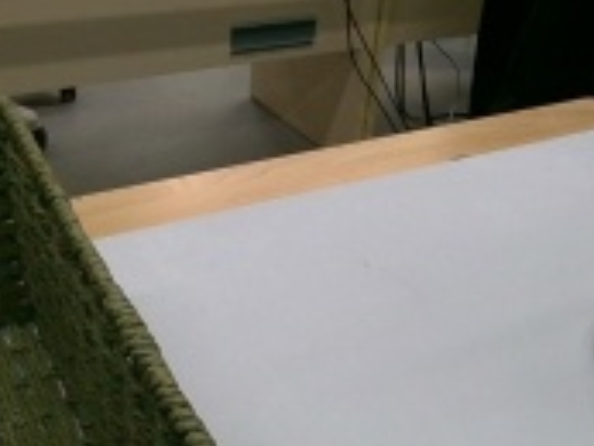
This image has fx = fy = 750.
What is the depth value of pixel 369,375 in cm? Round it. 37
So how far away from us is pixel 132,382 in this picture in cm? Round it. 20
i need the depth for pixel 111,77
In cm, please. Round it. 152
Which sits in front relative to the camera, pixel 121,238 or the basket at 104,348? basket at 104,348
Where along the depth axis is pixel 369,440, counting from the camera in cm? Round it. 33
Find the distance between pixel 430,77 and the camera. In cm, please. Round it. 210
